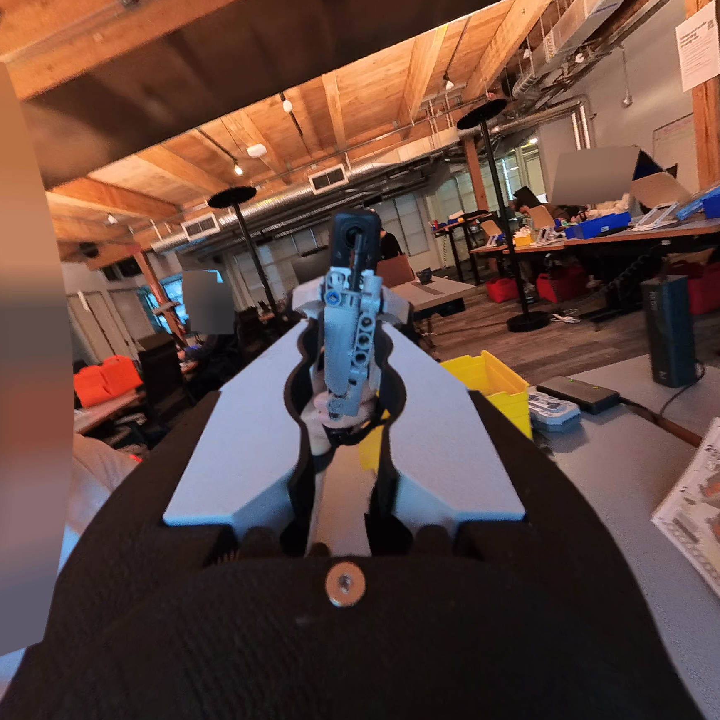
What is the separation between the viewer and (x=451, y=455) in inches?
3.00

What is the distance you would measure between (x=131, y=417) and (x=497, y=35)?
641.5 centimetres

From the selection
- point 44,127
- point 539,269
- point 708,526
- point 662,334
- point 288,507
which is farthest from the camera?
point 539,269

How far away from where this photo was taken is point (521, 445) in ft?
0.259

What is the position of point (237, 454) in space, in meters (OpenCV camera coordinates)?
(-0.028, 0.021, 0.075)

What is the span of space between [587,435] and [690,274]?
115.12 inches

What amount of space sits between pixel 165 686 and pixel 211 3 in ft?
11.288

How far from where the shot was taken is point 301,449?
77 millimetres

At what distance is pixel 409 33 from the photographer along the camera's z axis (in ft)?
7.290

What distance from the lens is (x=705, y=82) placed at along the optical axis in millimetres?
2366

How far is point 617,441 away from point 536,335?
277.4 centimetres

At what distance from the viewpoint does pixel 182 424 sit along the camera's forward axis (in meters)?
0.083

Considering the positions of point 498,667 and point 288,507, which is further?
point 288,507

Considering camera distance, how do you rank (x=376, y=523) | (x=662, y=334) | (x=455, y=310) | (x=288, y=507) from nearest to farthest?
(x=288, y=507) < (x=376, y=523) < (x=662, y=334) < (x=455, y=310)

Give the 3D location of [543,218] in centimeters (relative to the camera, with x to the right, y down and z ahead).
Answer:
(170.2, -132.7, 316.1)

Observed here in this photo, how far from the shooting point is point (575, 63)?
4551 millimetres

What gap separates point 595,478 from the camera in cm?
44.6

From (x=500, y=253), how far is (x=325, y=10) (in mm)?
2865

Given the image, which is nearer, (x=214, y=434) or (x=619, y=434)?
(x=214, y=434)

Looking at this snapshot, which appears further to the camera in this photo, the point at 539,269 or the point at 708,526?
the point at 539,269

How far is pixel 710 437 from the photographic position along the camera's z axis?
0.342 m

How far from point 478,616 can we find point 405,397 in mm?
52

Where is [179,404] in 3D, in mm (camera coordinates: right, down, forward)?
(-1373, 332, 2492)
